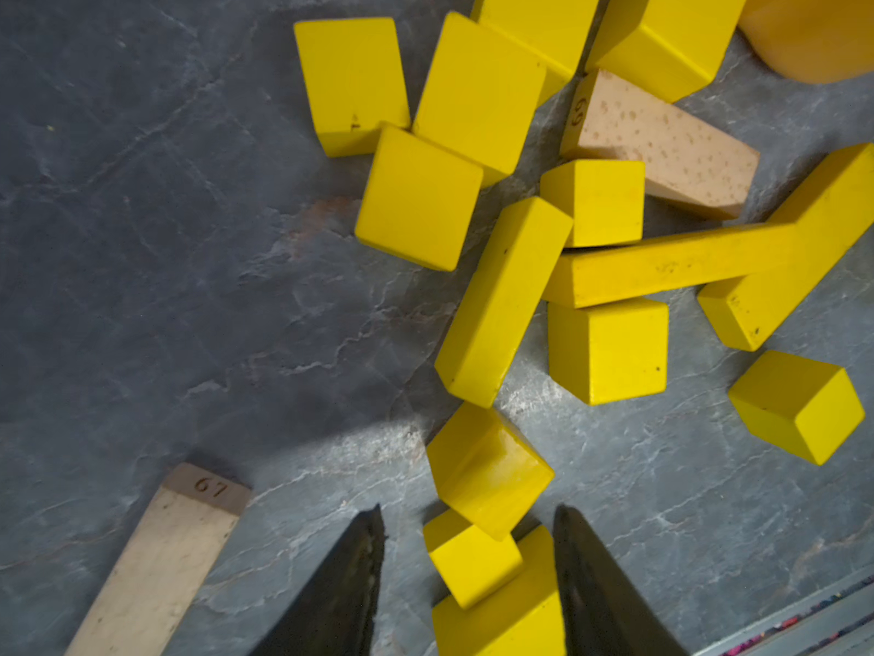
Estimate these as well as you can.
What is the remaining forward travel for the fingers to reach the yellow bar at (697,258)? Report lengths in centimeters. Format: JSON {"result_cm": 5.6}
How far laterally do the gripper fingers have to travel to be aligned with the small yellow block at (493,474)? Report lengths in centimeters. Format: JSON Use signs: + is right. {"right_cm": 1.1}
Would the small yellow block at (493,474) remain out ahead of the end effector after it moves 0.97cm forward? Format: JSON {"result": true}
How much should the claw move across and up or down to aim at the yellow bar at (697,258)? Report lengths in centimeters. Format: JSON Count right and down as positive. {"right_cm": 7.9, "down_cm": -5.1}
